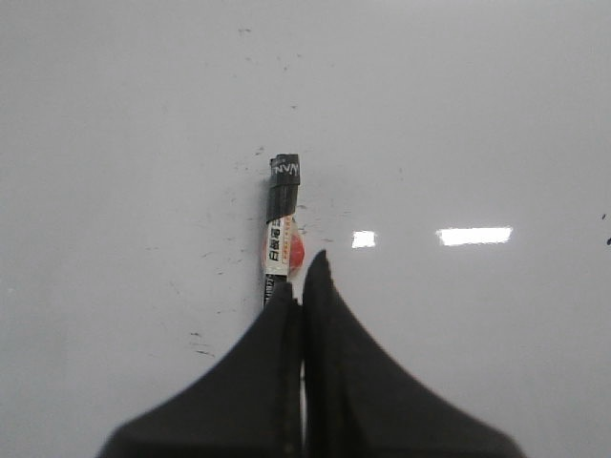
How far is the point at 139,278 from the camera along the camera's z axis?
1.078ft

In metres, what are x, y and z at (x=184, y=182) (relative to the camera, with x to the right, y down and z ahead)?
(-0.087, -0.018, 0.336)

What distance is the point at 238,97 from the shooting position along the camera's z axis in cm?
34.3

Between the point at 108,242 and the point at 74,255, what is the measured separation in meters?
0.025

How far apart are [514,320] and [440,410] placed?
0.285 meters

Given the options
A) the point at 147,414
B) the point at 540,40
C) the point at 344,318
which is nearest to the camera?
the point at 147,414

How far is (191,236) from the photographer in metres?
0.331

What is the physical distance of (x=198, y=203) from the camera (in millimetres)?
334

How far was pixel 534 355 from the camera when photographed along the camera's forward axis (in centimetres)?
31.5

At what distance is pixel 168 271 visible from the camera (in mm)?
329

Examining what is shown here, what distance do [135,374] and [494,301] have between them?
25.0 cm

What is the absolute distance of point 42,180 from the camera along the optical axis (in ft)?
1.113

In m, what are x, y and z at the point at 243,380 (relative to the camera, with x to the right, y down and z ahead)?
(-0.010, 0.027, 0.074)

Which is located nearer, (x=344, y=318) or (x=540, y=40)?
(x=344, y=318)

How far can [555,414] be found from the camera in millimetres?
309

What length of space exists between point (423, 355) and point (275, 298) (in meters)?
0.235

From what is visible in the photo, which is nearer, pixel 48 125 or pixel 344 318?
pixel 344 318

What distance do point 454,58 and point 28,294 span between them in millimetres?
347

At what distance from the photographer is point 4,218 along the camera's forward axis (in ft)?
1.104

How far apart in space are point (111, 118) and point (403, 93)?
0.214m

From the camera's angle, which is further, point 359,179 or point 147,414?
point 359,179

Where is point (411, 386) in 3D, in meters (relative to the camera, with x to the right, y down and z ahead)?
(0.016, 0.027, 0.072)

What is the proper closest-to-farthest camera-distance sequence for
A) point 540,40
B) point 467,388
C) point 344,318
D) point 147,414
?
point 147,414 < point 344,318 < point 467,388 < point 540,40
